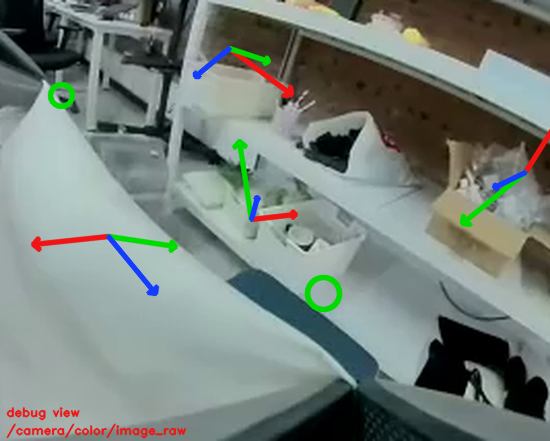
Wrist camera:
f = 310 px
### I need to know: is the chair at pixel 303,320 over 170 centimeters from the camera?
no

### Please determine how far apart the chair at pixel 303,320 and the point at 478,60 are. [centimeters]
118.3 centimeters

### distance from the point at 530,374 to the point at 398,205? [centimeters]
89.4 centimeters

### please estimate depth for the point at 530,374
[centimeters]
86.3 centimeters

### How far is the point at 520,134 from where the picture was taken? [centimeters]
94.9 centimeters

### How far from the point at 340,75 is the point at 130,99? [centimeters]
224.0 centimeters

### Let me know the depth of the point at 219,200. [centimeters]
135.9 centimeters

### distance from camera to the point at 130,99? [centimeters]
285.9 centimeters

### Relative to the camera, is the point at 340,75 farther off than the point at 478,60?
yes

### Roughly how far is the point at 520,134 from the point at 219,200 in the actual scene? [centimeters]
127.4 centimeters

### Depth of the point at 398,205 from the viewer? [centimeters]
86.4 centimeters

